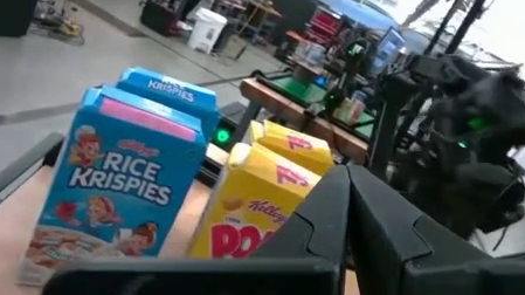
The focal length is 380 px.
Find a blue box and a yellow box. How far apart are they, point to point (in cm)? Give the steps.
Blue box: at (135, 148), depth ≈ 22.3 cm
Yellow box: at (262, 186), depth ≈ 23.7 cm
Offset across the image ≈ 7.8 cm
Depth offset = 23.7 − 22.3 = 1.4 cm
Total distance = √(offset across the image² + depth offset²) = √(7.8² + 1.4²) = 7.9 cm
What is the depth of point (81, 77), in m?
2.899
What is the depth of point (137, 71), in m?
0.284
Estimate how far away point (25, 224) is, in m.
0.270
